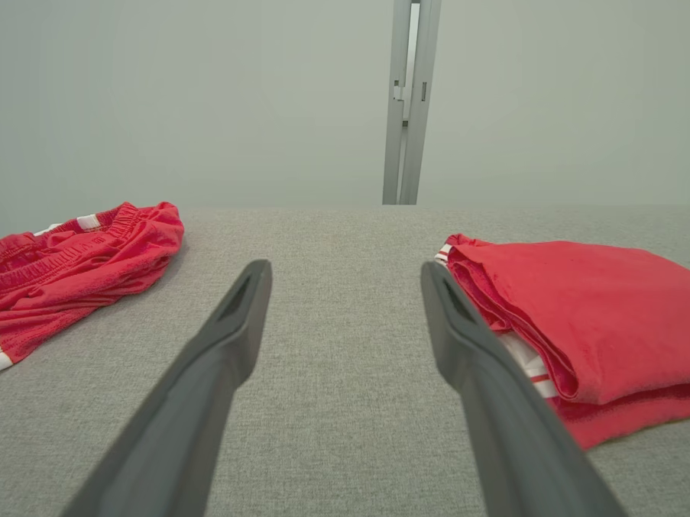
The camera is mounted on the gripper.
| camera-to-garment seen at 617,325 distance (inches) | 9.5 |
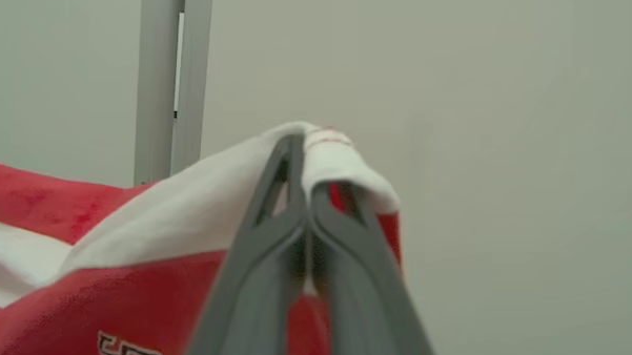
| camera-to-spot at pixel 422,164 distance (inches) | 20.5 |
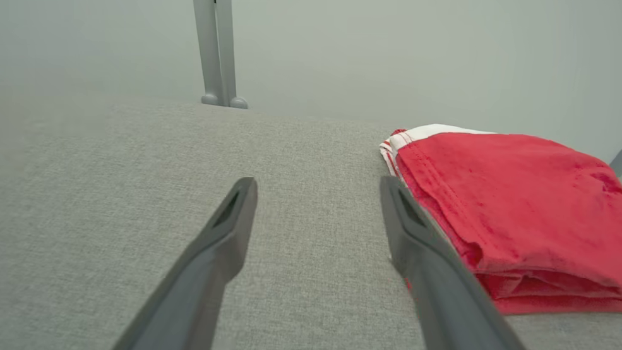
| camera-to-spot at pixel 189,162 distance (inches) | 11.5 |
